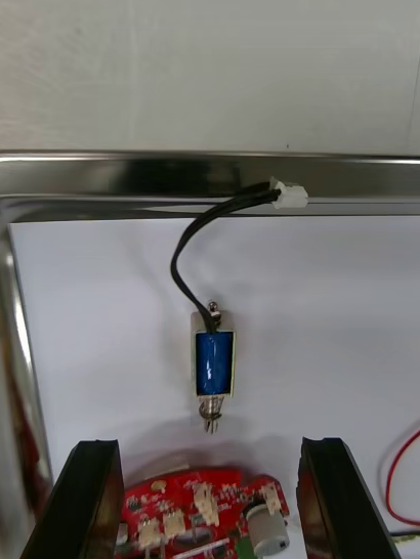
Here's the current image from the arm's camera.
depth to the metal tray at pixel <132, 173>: 0.10 meters
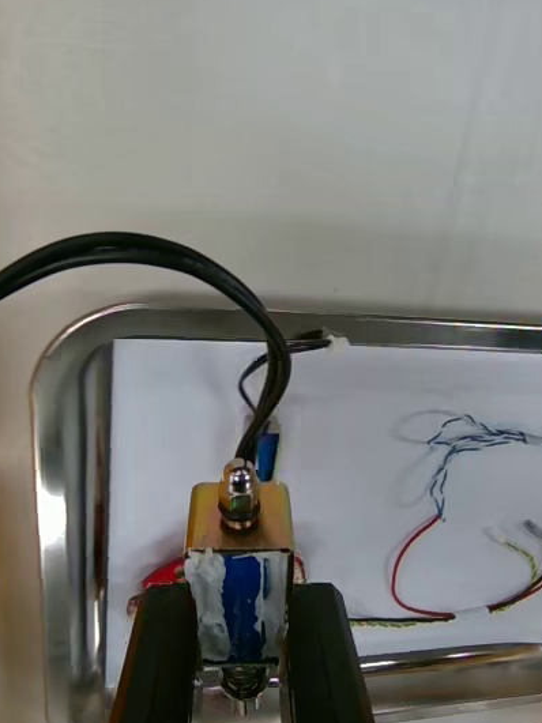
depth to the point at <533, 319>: 0.26 meters
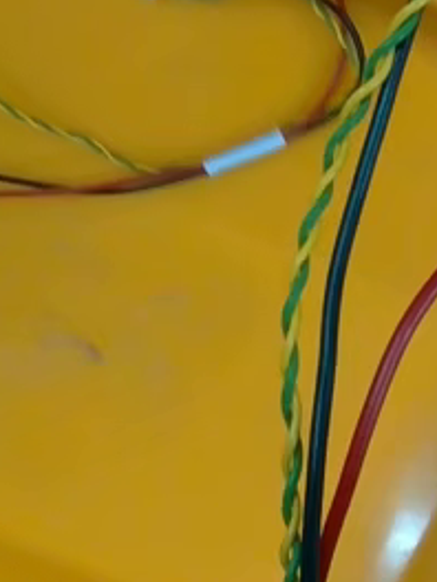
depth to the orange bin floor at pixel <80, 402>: 0.29 meters
